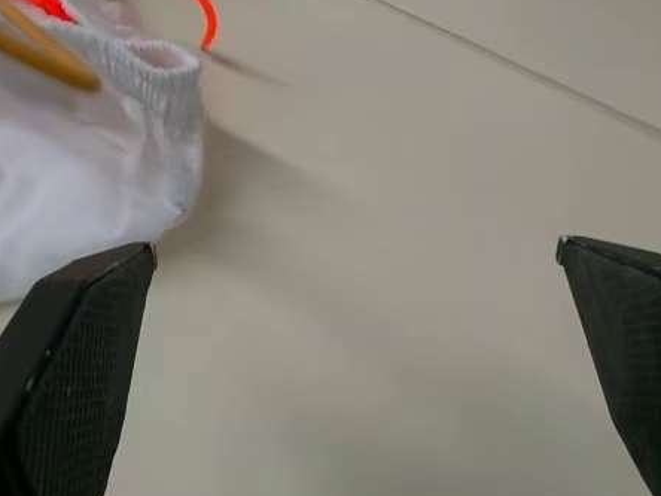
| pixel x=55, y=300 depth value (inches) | 2.8 |
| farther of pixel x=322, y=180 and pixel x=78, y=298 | pixel x=322, y=180 |
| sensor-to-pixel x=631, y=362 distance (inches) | 3.3 |
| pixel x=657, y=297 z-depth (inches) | 3.1 |
